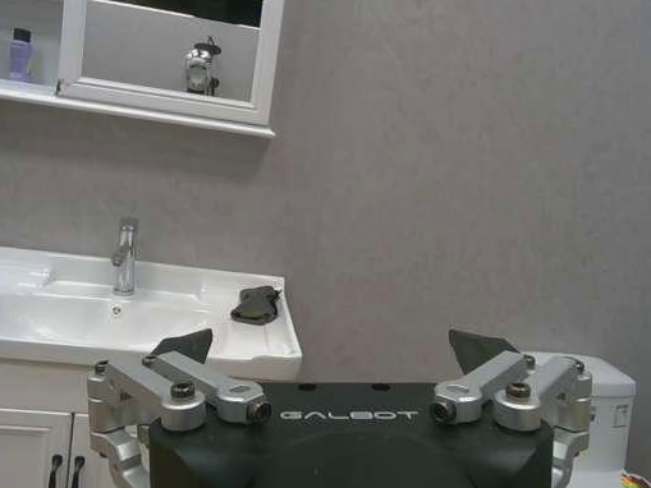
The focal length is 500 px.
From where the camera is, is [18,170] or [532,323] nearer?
[18,170]

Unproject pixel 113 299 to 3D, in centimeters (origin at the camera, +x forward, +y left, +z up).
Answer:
(111.6, 47.9, -12.6)

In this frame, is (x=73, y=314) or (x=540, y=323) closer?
(x=73, y=314)

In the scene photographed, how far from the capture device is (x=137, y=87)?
1040 mm

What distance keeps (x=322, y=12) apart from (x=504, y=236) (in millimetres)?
723

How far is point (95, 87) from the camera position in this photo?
1.014m

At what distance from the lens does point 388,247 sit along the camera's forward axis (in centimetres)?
127.5

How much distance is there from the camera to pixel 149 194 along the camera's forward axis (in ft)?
3.822

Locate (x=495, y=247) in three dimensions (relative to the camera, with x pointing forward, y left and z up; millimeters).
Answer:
(1318, -442, -8)

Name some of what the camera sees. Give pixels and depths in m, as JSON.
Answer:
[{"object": "small black towel", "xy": [256, 304], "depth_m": 1.107}]

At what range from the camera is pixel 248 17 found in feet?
3.473

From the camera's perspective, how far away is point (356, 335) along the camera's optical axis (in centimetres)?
131.2

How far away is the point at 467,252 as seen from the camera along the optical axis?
130.9 centimetres

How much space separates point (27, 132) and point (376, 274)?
891 millimetres

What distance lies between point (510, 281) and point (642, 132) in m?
0.517

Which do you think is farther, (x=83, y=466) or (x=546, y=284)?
(x=546, y=284)

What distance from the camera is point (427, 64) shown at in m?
1.194

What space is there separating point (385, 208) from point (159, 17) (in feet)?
2.225
